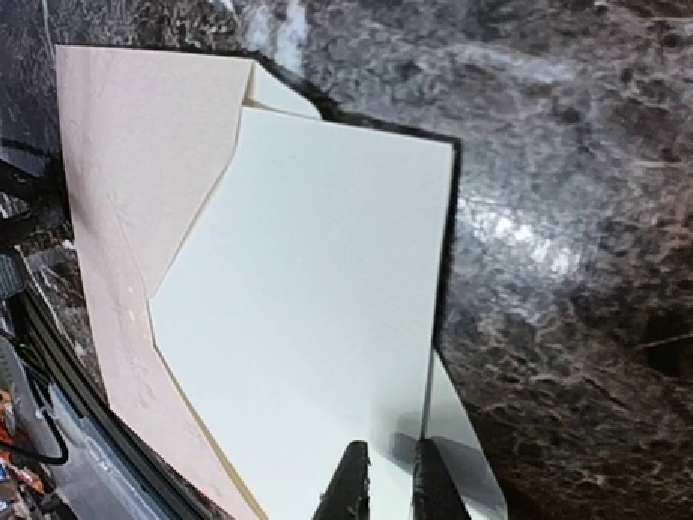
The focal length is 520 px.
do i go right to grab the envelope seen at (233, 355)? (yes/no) No.
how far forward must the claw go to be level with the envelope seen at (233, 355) Roughly 32 millimeters.
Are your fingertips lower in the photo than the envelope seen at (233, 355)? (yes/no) Yes.
